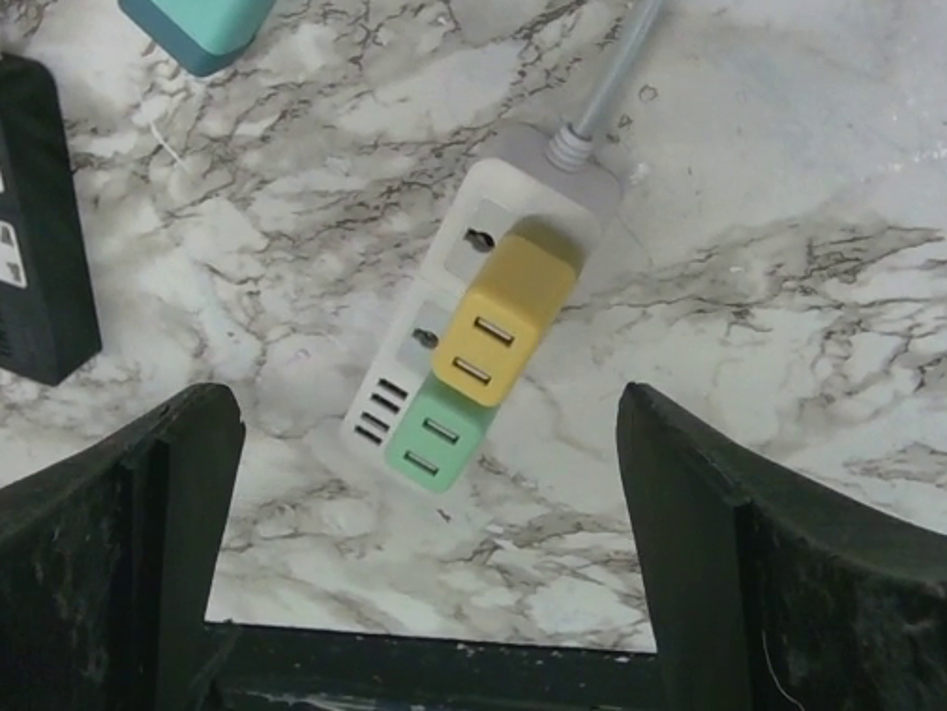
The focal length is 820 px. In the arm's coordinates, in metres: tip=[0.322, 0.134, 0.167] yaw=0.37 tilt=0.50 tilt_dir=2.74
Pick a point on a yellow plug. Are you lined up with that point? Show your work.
Yellow plug: pixel (516, 295)
Going straight down, the gripper lands at: (599, 144)
Error right in the image ~ -0.008 m
Error up in the image ~ -0.025 m
Image right, in the arm's axes = (cos(yaw), sin(yaw)) = (cos(0.37), sin(0.37)) = (0.932, 0.362)
Image up, in the arm's axes = (-sin(yaw), cos(yaw)) = (-0.362, 0.932)
Move = error right * image right + error up * image up = -0.008 * (0.932, 0.362) + (-0.025) * (-0.362, 0.932) = (0.002, -0.026) m
New position = tip + move = (0.322, 0.134) + (0.002, -0.026) = (0.324, 0.108) m
Length of the move = sqrt(0.002**2 + (-0.026)**2) = 0.026 m
Lined up (within 0.02 m)? 0.026 >= 0.02, so no
